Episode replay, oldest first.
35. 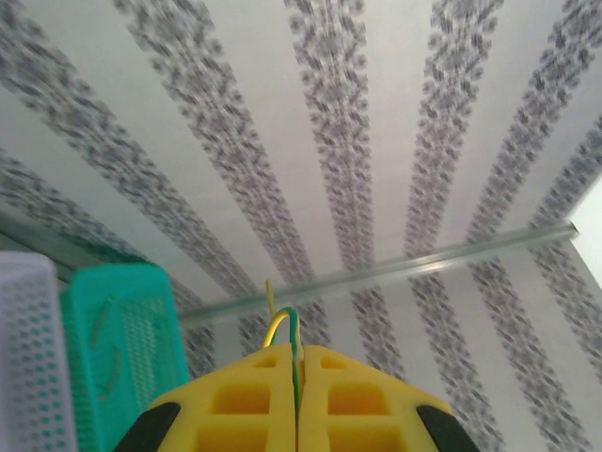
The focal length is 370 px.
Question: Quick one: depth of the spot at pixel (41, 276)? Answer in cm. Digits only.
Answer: 45.2

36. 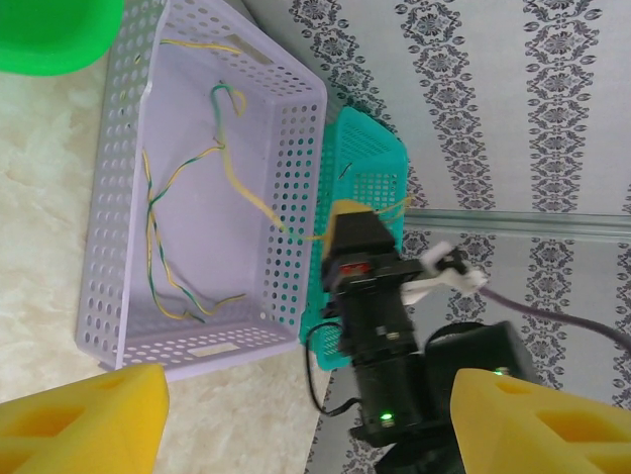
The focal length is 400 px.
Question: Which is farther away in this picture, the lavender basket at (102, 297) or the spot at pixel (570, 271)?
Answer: spot at pixel (570, 271)

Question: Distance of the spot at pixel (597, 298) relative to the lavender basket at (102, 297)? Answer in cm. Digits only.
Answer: 75.5

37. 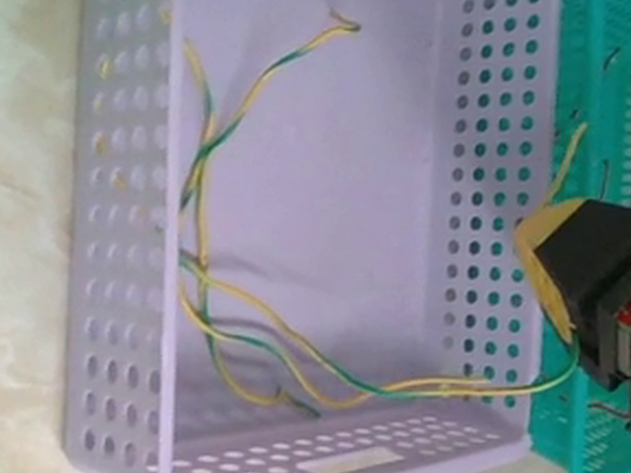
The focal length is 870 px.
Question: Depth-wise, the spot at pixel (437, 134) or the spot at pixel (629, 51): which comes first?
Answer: spot at pixel (437, 134)

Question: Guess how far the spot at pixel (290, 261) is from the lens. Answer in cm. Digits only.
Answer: 45.5

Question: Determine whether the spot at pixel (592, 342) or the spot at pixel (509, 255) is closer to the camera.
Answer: spot at pixel (592, 342)

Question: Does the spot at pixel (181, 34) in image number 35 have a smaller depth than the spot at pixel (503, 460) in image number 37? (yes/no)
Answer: Yes

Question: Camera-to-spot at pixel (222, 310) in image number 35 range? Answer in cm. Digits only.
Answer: 87.3

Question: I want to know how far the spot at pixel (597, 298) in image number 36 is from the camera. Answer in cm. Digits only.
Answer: 68.3

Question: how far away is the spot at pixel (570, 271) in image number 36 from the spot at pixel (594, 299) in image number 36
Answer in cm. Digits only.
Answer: 6.2

